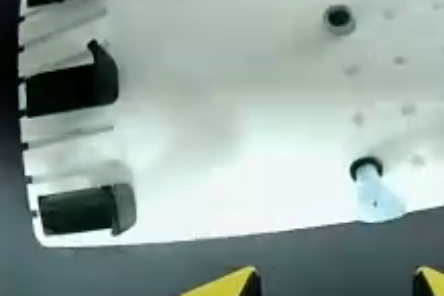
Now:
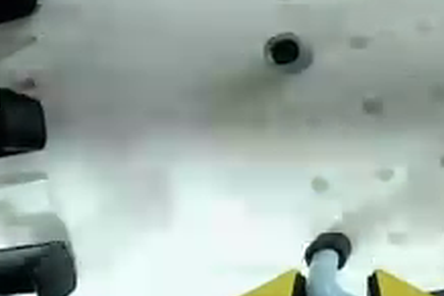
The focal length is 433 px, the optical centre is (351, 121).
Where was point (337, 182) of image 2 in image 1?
[373, 118]
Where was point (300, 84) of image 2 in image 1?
[346, 45]
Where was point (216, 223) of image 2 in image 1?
[274, 155]
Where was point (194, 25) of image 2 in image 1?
[261, 1]
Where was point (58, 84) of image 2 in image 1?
[132, 48]
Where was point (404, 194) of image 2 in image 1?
[423, 127]
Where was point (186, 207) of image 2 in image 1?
[248, 143]
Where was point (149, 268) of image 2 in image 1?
[209, 199]
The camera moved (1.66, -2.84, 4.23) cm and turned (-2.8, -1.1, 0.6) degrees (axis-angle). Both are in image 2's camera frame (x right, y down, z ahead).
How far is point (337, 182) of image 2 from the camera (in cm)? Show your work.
Same point in image 1: (373, 118)
Lens distortion: small
Corrected for the turn = (373, 118) rotated by (2.8, 1.1, -0.6) degrees = (381, 97)
Parallax in y = 97 − 182 = -85 px
Pixels from centre = 97 − 121 = -24 px
Depth = (focal length × move down − pixels from centre × move ahead) ÷ parallax = (433 × (-2.84) − (-24) × 4.23) ÷ (-85) = (-1229.72 − (-101.52)) ÷ (-85) = -1128.2 ÷ (-85) = 13.3 cm
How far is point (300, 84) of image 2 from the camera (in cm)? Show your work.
Same point in image 1: (346, 45)
Lens distortion: small
Corrected for the turn = (346, 45) rotated by (2.8, 1.1, -0.6) degrees = (353, 23)
Parallax in y = 23 − 84 = -61 px
Pixels from centre = 23 − 121 = -98 px
Depth = (focal length × move down − pixels from centre × move ahead) ÷ parallax = (433 × (-2.84) − (-98) × 4.23) ÷ (-61) = (-1229.72 − (-414.54)) ÷ (-61) = -815.18 ÷ (-61) = 13.4 cm
